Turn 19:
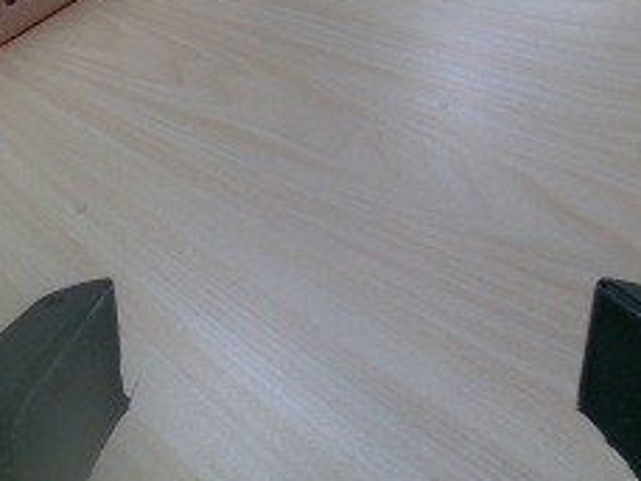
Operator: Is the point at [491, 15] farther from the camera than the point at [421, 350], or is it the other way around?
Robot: The point at [491, 15].
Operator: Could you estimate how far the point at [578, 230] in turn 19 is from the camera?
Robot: Approx. 202 millimeters.
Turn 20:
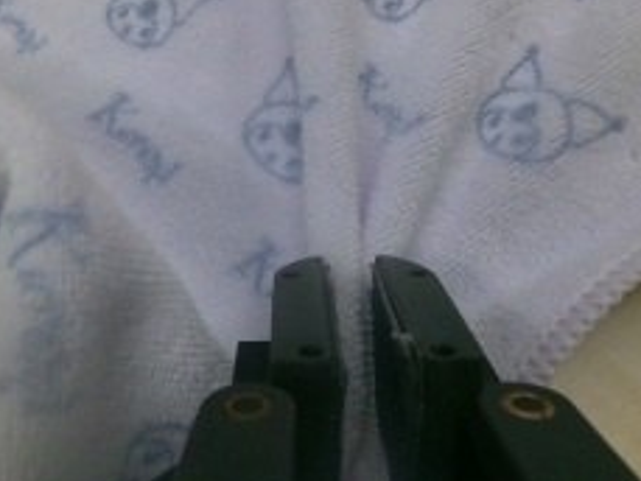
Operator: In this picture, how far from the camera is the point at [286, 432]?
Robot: Approx. 62 millimeters.
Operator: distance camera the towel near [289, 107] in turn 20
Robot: Approx. 144 millimeters.
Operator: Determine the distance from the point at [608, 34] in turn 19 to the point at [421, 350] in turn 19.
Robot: Approx. 177 millimeters.
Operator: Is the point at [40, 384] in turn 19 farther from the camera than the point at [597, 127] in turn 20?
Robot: No.
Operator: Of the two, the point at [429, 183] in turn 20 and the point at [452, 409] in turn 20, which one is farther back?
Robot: The point at [429, 183] in turn 20.
